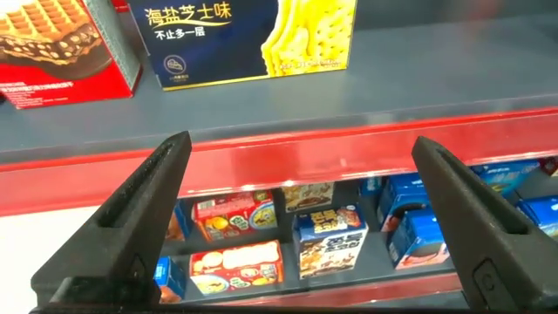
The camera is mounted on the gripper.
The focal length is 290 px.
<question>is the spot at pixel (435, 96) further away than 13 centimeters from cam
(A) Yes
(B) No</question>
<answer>(A)</answer>
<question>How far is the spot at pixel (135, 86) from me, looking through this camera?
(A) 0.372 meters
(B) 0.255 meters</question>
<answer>(B)</answer>
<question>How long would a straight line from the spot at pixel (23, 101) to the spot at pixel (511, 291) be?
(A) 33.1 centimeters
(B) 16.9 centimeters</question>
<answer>(A)</answer>
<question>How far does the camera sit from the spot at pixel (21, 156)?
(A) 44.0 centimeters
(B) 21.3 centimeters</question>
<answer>(B)</answer>
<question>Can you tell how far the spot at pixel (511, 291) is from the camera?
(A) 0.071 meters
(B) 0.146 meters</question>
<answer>(A)</answer>
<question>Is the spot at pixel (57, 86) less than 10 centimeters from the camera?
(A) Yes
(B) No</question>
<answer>(B)</answer>
